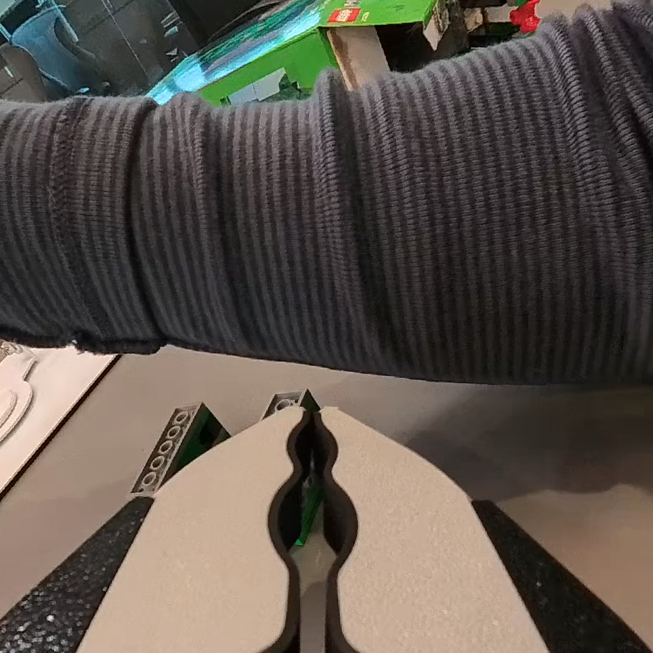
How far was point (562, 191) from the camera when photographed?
0.146 meters

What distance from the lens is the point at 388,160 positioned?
0.494ft

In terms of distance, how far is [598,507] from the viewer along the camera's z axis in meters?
0.152

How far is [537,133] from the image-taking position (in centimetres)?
14.7

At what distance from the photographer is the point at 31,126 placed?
158 mm

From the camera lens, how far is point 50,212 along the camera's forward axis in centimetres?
15.2

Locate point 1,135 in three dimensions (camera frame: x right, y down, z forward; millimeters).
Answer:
(-86, -47, 156)

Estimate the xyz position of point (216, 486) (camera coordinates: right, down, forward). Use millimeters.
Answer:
(-20, 30, 94)

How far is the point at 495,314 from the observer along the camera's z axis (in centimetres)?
15.0

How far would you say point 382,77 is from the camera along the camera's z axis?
16.7 centimetres

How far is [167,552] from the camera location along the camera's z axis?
3.06 inches
